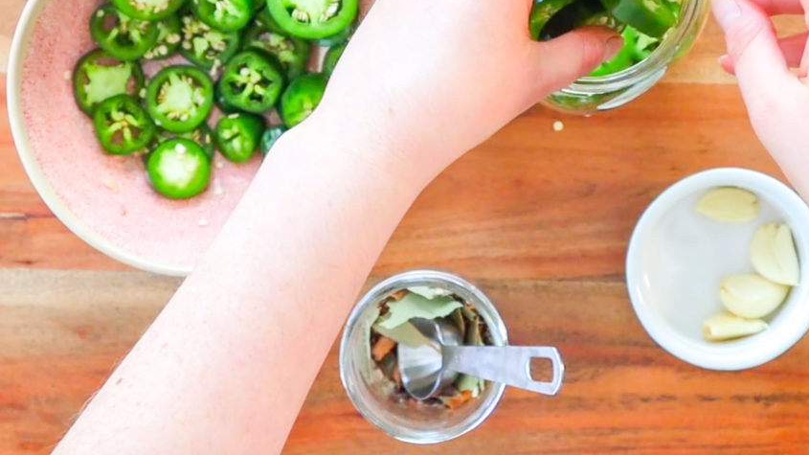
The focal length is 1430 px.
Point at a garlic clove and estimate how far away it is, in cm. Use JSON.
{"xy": [751, 295], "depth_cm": 60.6}
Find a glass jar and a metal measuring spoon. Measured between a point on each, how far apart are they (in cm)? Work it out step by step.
Glass jar: at (672, 40), depth ≈ 53.9 cm
Metal measuring spoon: at (471, 362), depth ≈ 58.1 cm
Gap in the image plane ≈ 14.9 cm
Depth gap = 58.1 − 53.9 = 4.2 cm
Distance = √(gap in the image plane² + depth gap²) = √(14.9² + 4.2²) = 15.5 cm
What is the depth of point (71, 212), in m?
0.58
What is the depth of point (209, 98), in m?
0.61
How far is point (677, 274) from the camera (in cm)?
61.9
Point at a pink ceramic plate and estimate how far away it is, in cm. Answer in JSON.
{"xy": [66, 36], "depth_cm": 59.5}
